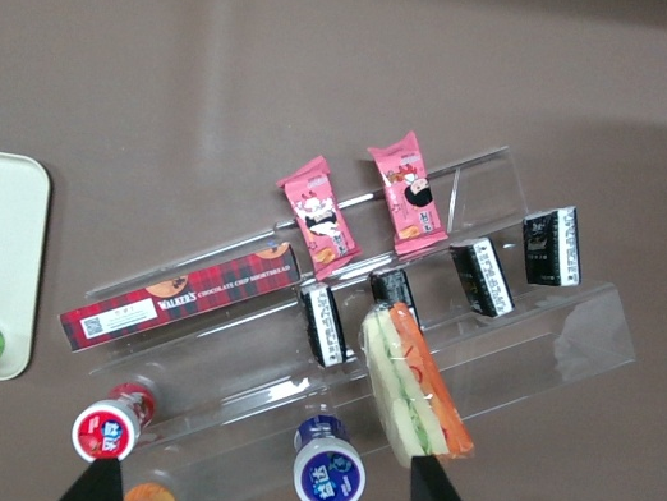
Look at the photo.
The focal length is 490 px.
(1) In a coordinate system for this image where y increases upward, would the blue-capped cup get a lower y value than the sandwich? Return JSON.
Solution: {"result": "yes"}
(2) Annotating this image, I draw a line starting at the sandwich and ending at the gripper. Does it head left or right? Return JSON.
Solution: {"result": "left"}
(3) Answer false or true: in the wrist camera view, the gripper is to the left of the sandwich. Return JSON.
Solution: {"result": "true"}
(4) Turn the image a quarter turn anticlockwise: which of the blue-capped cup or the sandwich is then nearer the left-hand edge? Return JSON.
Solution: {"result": "the sandwich"}
